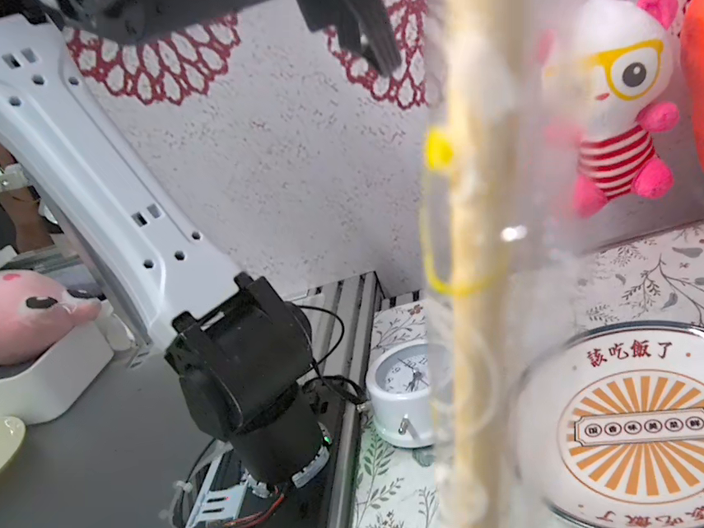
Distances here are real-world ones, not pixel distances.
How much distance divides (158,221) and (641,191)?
0.459 m

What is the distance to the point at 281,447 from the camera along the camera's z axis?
16.61 inches

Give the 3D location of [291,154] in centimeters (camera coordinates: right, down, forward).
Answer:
(-6.0, -11.4, 69.2)

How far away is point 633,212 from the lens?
0.585 m

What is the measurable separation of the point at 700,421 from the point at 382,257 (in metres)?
0.456

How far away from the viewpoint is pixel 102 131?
38.2cm

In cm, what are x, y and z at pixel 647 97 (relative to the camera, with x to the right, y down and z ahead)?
(28.8, -15.1, 50.9)

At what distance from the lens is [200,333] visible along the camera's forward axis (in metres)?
0.381

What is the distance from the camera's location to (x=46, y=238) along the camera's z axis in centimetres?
122.3

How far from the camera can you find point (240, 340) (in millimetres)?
391

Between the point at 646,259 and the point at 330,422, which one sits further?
the point at 646,259

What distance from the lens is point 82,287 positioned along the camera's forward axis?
2.575ft

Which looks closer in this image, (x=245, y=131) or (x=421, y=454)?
(x=421, y=454)

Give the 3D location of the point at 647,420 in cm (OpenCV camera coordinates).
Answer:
(21.4, 10.5, 35.7)

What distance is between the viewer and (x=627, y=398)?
1.253 feet

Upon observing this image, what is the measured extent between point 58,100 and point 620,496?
40.2 centimetres

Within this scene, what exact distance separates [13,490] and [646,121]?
700mm

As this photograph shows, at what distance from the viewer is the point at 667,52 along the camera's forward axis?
1.625 feet

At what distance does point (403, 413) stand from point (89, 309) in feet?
1.516

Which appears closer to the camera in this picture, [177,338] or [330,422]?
[177,338]

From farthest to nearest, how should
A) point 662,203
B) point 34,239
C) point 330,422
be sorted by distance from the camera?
point 34,239 → point 662,203 → point 330,422

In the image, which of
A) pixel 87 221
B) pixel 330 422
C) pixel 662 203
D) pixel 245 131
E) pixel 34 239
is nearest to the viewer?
pixel 87 221

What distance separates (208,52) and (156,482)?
0.409 m
